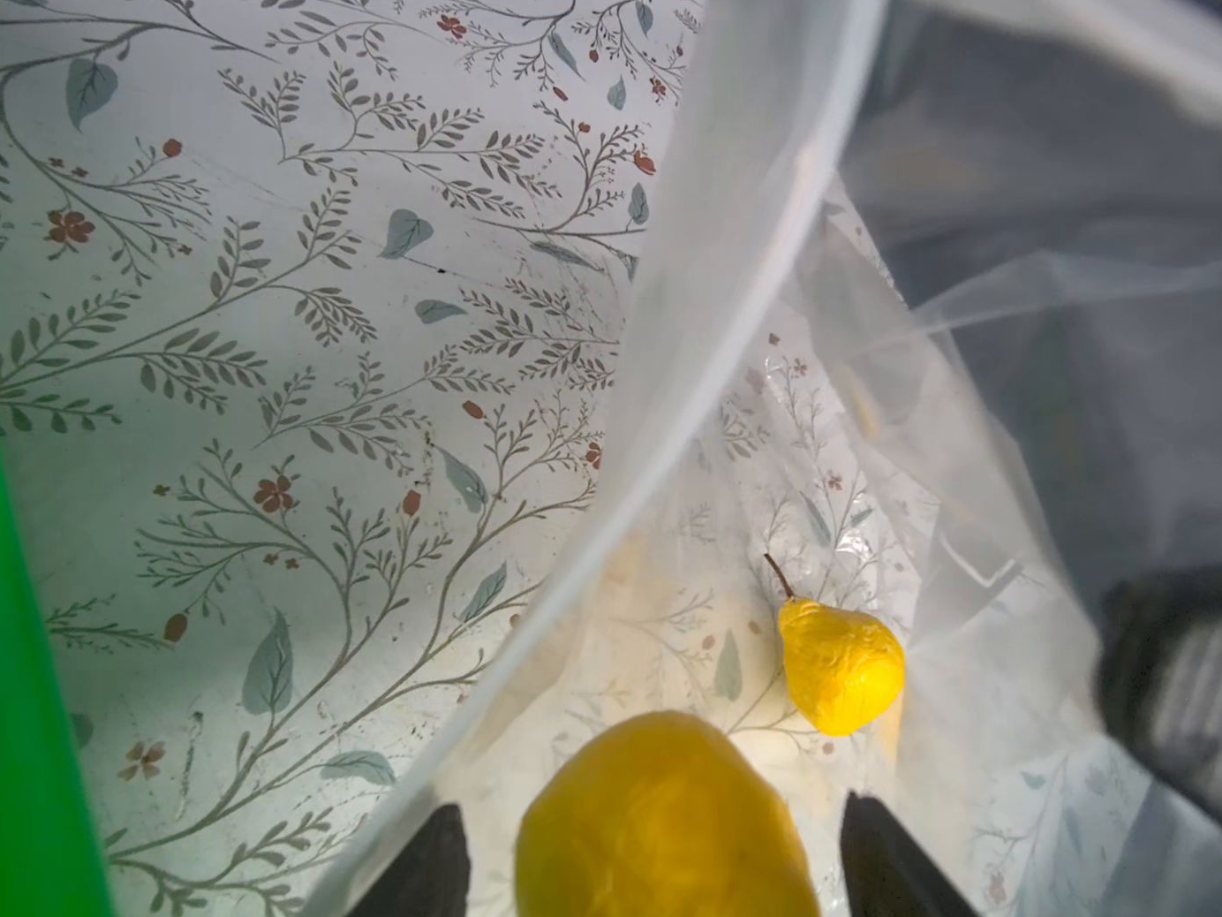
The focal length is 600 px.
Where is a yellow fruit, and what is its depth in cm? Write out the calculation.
Location: (664, 893)
Endpoints: (517, 905), (804, 856)
Span in pixels = √((804 − 517)² + (905 − 856)²) = 291 px
Real span ≈ 4.1 cm
Distance from the camera = focal length × real span ÷ span in pixels = 600 × 4.1 ÷ 291 = 8.5 cm
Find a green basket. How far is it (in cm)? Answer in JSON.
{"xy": [11, 871], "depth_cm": 10.1}
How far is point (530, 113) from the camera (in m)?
0.346
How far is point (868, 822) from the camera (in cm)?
8.6
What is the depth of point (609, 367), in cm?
31.8
